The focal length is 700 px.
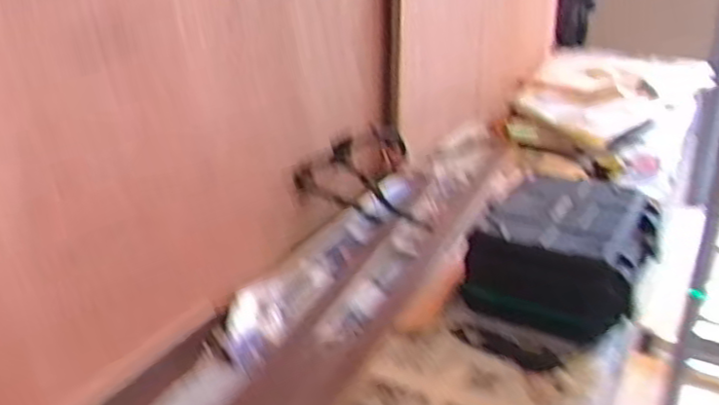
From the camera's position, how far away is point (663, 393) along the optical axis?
6.545ft

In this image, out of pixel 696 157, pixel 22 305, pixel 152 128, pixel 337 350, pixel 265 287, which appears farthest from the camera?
pixel 696 157

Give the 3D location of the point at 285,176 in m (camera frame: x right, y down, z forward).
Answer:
(-0.116, -0.041, 1.099)

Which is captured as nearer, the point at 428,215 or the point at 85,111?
the point at 85,111

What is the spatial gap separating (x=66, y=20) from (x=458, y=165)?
889 mm

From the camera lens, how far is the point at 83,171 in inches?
28.84

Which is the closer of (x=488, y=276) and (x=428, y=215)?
(x=488, y=276)

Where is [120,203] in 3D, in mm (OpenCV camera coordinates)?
(-269, 2, 784)

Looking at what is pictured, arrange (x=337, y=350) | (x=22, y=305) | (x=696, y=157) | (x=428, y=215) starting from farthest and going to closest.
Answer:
(x=696, y=157)
(x=428, y=215)
(x=337, y=350)
(x=22, y=305)

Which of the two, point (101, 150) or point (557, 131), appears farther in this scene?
point (557, 131)

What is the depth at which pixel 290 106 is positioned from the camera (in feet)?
3.437

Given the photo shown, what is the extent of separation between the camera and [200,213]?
3.006 feet

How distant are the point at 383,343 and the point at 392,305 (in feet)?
0.365

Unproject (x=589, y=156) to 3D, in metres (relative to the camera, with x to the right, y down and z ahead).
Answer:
(0.466, -0.094, 1.409)

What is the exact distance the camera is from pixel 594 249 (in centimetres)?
90.1

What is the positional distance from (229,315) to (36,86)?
16.52 inches

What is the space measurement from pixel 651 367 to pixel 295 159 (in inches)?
54.43

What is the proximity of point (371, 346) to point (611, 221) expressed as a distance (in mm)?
369

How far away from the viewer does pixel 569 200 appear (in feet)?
3.271

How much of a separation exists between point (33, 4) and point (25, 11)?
0.011m

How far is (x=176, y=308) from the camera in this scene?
885 millimetres

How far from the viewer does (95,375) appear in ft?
2.524

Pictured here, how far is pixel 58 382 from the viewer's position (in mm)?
723
